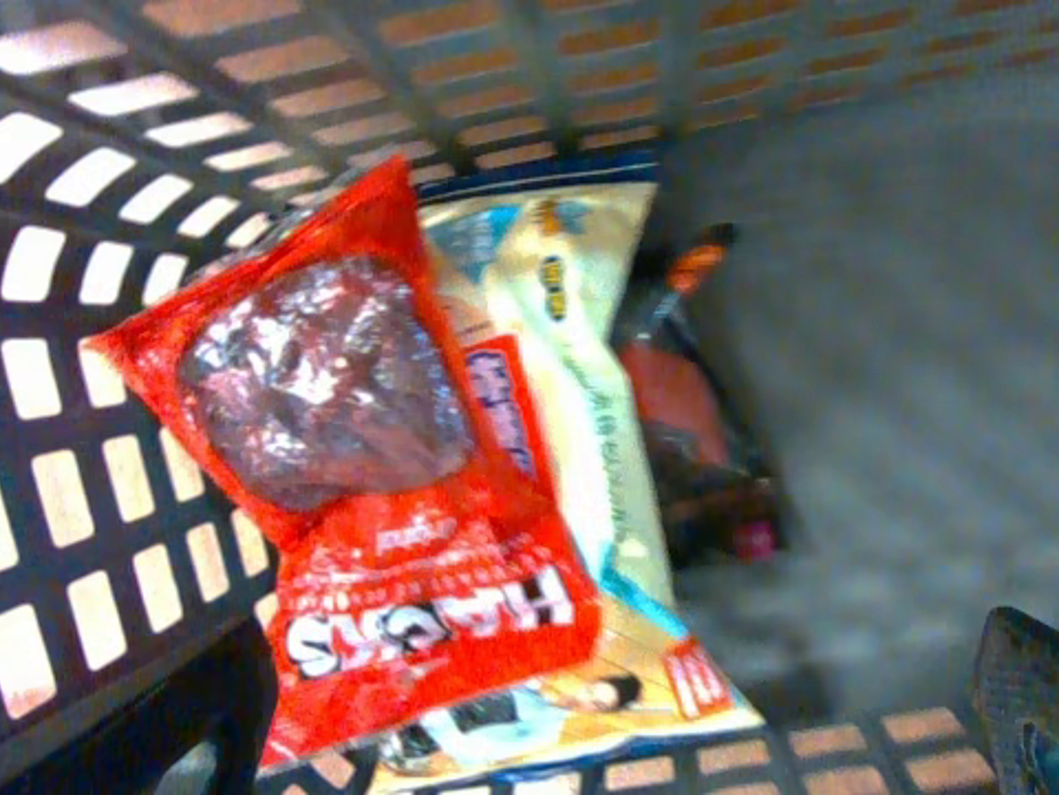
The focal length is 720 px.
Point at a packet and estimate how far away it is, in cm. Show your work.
Location: (292, 365)
Edge pixels: (257, 254), (439, 702)
Size in pixels = sqrt((439 - 257)^2 + (702 - 254)^2) = 484 px
Real size: about 13.5 cm
Distance = focal length * real size / size in pixels = 720 * 13.5 / 484 = 20.1 cm
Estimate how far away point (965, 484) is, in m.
0.280
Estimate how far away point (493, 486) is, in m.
0.199
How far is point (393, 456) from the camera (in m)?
0.203
